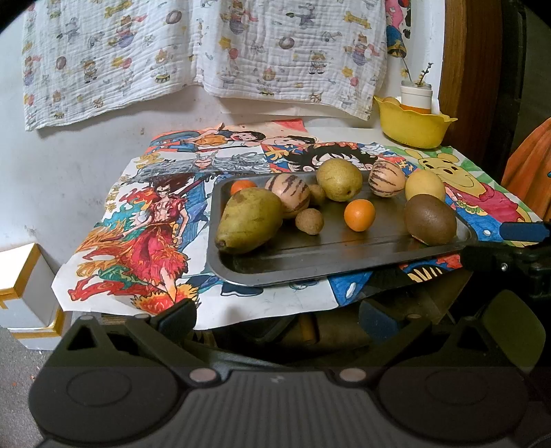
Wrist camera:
### What is the depth value of the spot at [318, 71]?
About 51.5 cm.

### Is the distance from the camera to the spot at [209, 165] smaller than the distance from the camera to the spot at [390, 135]? Reply YES or NO.
YES.

### what depth is the spot at [372, 72] at
Somewhere near 51.2 cm.

### camera to the spot at [472, 233] distance pls
24.6 cm or so.

### Guess how far the spot at [272, 330] is from the lens.
Estimated at 44.9 cm.

### How far do you reckon the spot at [372, 72] is from the spot at [472, 233]?
Looks like 49.0 cm.

### How far is the spot at [390, 135] from the spot at [272, 330]?
It's about 52.9 cm.

